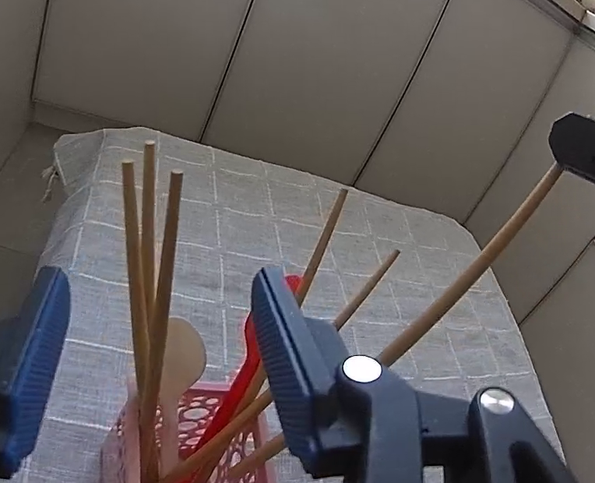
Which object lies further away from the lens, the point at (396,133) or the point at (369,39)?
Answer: the point at (396,133)
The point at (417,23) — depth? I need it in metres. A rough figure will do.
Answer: 0.94 m
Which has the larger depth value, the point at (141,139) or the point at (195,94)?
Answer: the point at (195,94)
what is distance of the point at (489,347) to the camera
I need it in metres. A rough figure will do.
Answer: 0.57 m
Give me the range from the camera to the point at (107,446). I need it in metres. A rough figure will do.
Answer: 0.27 m
